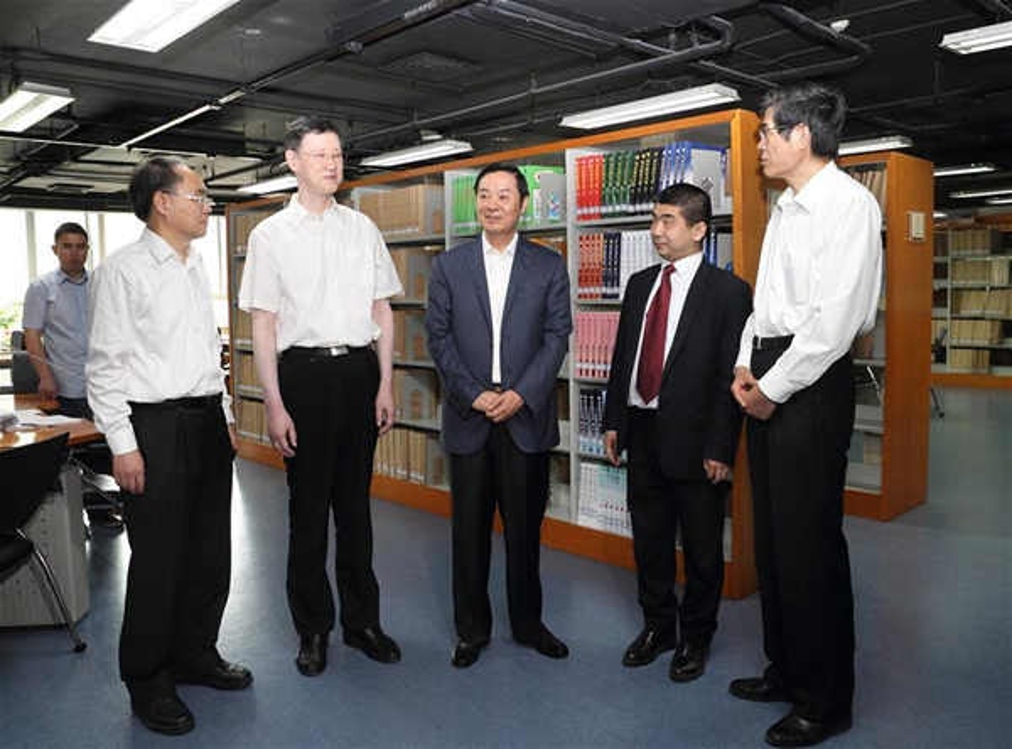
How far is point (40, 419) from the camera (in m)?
3.980
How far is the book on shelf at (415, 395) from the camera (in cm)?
568.4
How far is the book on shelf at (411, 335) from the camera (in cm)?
565.2
